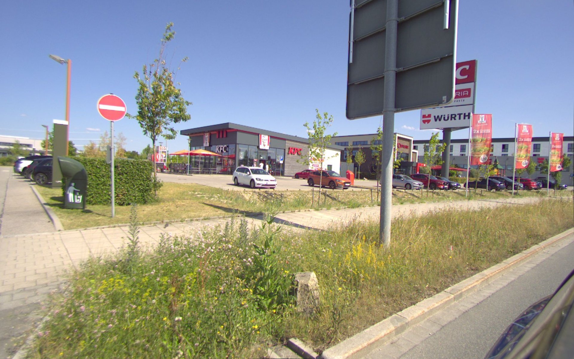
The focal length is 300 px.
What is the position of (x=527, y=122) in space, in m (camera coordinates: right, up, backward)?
(22.59, 4.75, -27.48)

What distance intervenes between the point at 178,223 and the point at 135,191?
12.3 feet

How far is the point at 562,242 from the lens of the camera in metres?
7.11

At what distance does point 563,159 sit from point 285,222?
123ft

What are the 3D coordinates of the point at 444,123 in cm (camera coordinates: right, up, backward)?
(2742, 869, -5060)

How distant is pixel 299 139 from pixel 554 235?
40.0 metres

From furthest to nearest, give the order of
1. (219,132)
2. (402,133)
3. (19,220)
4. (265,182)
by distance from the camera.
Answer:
(402,133) → (219,132) → (265,182) → (19,220)

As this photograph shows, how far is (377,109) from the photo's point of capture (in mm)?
6638

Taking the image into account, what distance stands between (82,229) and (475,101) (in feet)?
183

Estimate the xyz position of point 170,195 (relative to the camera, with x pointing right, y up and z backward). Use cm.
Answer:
(-473, -79, -1244)

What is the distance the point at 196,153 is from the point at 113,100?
110ft

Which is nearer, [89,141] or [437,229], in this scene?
[437,229]

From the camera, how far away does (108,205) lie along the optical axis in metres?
9.23

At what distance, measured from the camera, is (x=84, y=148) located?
7243cm

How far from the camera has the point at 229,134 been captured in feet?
133

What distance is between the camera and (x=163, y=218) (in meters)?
7.13

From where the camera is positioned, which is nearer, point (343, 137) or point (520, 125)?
point (520, 125)

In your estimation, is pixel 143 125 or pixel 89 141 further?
pixel 89 141

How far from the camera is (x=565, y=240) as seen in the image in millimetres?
7297

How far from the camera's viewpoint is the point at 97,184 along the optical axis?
30.3 ft

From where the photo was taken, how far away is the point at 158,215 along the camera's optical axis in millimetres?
7596

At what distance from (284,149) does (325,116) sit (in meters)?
28.9

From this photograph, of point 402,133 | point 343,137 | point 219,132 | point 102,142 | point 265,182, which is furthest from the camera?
point 102,142
